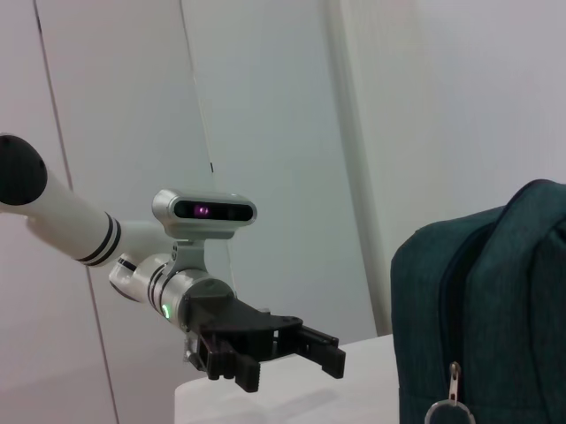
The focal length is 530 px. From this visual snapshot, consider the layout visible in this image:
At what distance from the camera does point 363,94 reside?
1209 mm

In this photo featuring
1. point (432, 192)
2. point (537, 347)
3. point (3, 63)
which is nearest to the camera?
point (537, 347)

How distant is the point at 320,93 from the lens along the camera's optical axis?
1.332 metres

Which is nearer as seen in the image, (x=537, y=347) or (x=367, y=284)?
(x=537, y=347)

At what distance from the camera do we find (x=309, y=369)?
27.89 inches

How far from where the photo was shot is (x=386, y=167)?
1.177 m

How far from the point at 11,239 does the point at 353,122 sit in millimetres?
875

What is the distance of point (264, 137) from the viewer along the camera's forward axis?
136.5cm

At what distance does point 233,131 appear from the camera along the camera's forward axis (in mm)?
1365

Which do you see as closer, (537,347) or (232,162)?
(537,347)

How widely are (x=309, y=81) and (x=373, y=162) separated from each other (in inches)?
10.76

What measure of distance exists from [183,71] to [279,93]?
9.73 inches

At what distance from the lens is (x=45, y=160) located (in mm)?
1316

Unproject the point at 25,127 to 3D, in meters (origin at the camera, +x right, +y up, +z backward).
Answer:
(-0.636, 0.207, -1.304)

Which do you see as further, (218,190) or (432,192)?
(218,190)

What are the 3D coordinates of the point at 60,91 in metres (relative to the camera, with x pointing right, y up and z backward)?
(-0.555, 0.297, -1.313)

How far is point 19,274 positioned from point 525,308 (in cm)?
127.9

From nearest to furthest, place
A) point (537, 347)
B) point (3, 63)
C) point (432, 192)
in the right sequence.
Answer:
point (537, 347) < point (432, 192) < point (3, 63)

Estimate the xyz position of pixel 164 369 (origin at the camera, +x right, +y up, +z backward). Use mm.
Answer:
(-331, -414, -1425)

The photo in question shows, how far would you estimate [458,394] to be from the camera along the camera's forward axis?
0.337 metres

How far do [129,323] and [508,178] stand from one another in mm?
1004

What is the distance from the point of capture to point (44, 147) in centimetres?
131.1

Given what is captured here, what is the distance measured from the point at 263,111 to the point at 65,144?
0.490 meters
